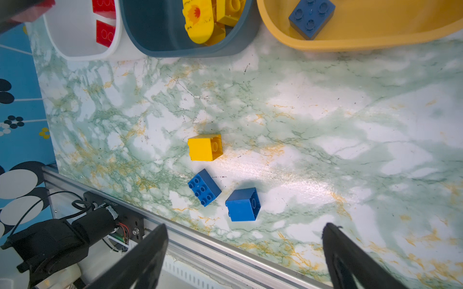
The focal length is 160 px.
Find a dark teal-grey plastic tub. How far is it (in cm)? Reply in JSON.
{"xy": [153, 19], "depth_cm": 21.8}
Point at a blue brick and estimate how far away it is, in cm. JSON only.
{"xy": [203, 186], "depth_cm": 26.0}
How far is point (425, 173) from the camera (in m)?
0.175
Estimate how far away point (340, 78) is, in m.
0.185
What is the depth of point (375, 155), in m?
0.188
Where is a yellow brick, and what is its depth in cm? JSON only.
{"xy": [205, 145], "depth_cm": 23.0}
